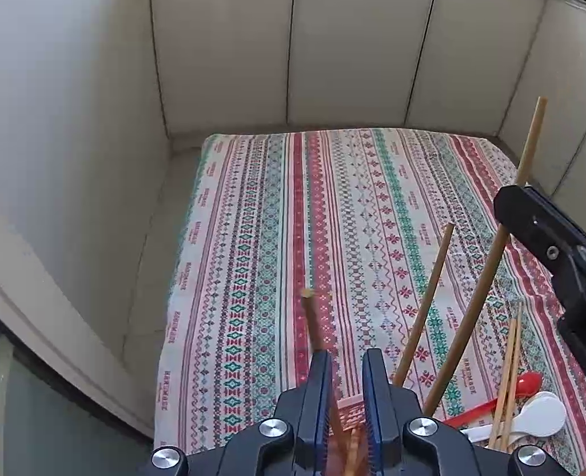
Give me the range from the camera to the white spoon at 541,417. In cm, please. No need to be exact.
The z-distance from the camera to the white spoon at 541,417 is 27 centimetres.
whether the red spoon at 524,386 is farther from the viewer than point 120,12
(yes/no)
no
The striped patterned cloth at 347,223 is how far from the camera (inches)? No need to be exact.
In camera coordinates, the striped patterned cloth at 347,223 has a depth of 19 inches.
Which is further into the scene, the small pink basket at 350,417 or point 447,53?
In this photo, of the small pink basket at 350,417 and point 447,53, the more distant one is point 447,53.
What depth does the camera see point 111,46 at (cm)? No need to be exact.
Point 111,46 lies at roughly 61 centimetres from the camera.
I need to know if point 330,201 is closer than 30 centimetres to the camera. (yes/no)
no
